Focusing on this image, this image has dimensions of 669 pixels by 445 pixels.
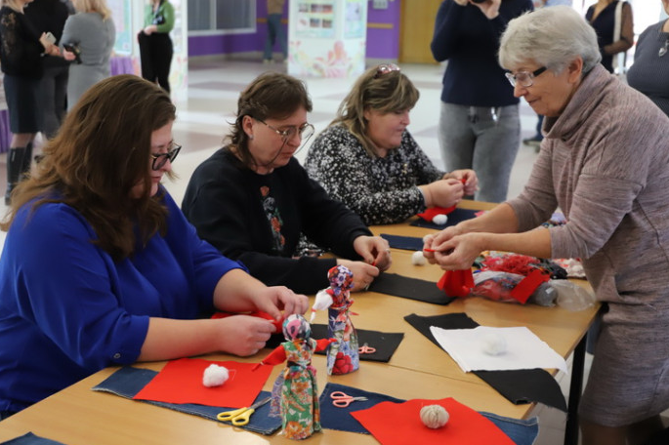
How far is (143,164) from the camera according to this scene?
5.29 feet

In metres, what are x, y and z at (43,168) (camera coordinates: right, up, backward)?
(-0.63, 0.12, -1.66)

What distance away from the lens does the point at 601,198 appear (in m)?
1.95

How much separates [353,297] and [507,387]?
63 cm

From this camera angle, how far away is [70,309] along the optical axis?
4.93ft

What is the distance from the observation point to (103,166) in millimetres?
1580

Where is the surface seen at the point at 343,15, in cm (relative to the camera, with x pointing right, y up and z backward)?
(15, 366, -1347)

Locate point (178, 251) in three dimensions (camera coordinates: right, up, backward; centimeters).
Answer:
(-39, -7, -193)

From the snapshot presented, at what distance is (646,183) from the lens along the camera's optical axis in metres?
1.98

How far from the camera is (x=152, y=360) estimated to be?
1655 mm

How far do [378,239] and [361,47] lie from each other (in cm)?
1228

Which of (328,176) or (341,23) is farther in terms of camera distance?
(341,23)

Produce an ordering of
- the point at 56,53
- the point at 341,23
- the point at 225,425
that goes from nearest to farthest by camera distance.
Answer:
the point at 225,425
the point at 56,53
the point at 341,23

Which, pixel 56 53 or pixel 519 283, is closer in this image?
pixel 519 283

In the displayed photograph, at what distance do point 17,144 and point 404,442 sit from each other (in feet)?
15.9

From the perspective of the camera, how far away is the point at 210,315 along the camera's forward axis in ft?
6.47

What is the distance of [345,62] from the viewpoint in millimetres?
13730

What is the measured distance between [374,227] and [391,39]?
47.9 feet

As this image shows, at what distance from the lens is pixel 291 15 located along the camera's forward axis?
13.7 metres

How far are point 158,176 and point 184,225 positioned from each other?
27 cm

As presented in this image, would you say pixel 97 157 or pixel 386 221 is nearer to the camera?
pixel 97 157

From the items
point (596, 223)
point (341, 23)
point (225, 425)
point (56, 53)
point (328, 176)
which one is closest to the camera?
point (225, 425)

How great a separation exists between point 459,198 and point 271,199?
0.96 meters
